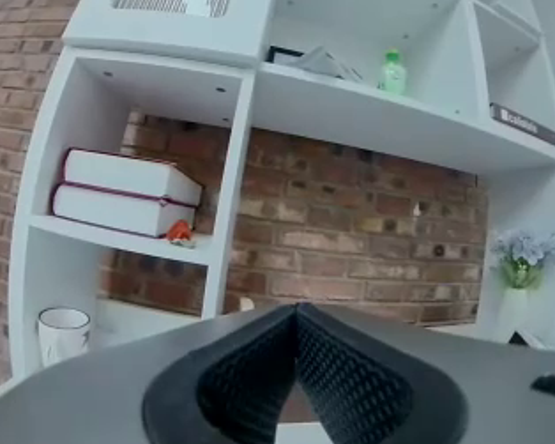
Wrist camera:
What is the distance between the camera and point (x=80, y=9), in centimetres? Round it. 27 cm
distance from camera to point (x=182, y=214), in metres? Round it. 0.47 m
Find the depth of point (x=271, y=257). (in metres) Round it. 0.64 m
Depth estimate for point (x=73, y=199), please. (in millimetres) 334 mm
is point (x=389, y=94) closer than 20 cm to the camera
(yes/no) no
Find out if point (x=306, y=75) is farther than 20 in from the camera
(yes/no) no
